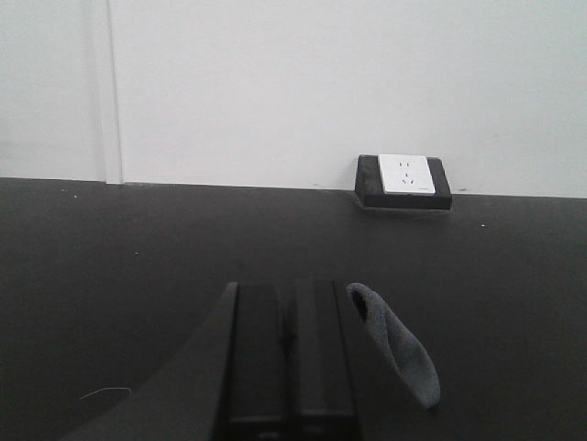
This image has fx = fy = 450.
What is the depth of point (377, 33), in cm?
75.1
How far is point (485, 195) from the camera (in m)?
0.86
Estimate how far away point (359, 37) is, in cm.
75.1
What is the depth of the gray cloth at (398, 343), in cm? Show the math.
Actual span ≈ 10.5 cm
Opposite edges: (358, 283), (438, 403)
Apparent span = √((438 - 358)² + (403 - 283)²) = 144 px
Distance = focal length · actual span / apparent span = 450 · 10.5 / 144 = 32.8 cm
